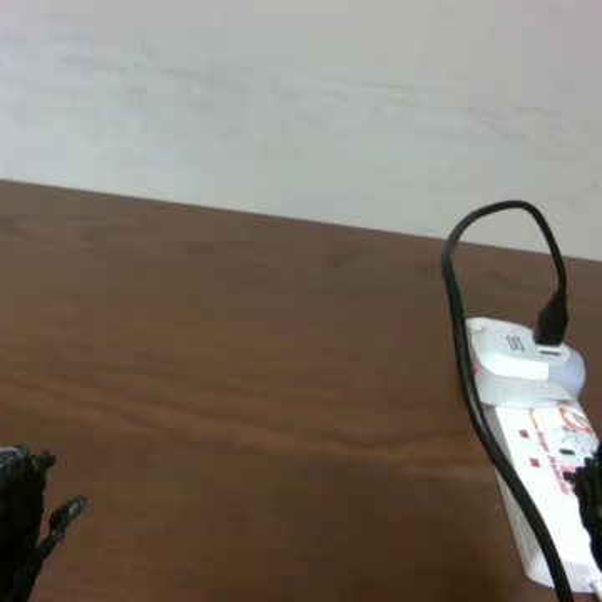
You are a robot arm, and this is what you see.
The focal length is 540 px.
The straight-line distance between the gripper tips and the white adapter at (x=529, y=375) is 28 centimetres.
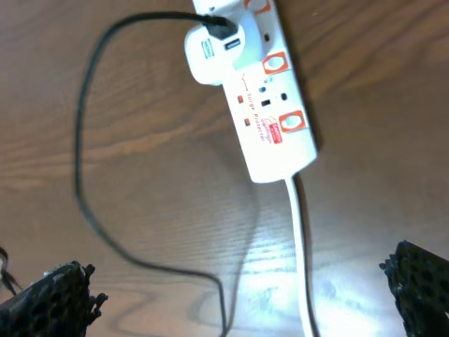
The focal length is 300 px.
The straight-line distance between the gripper tips and the black plug at (x=223, y=28) is 20 centimetres.
